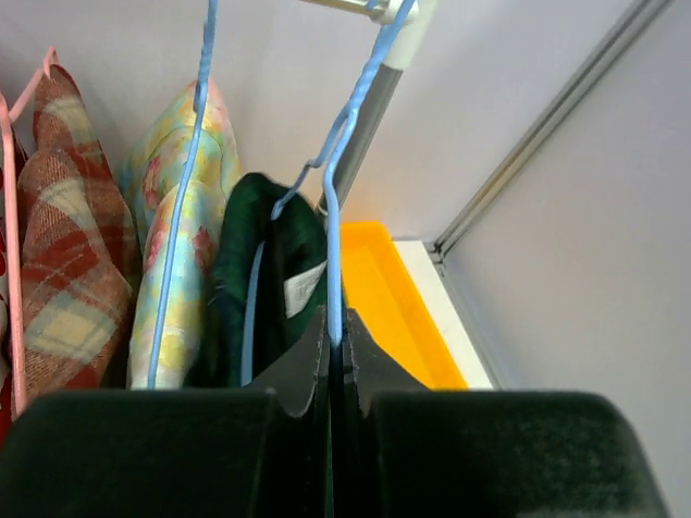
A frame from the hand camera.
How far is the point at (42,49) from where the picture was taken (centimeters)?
39.2cm
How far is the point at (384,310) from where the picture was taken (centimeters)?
77.5cm
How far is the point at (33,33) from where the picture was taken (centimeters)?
37.9cm
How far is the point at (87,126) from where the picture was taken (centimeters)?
35.6cm
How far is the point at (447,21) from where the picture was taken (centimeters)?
50.7cm
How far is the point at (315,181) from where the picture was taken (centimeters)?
65.3cm
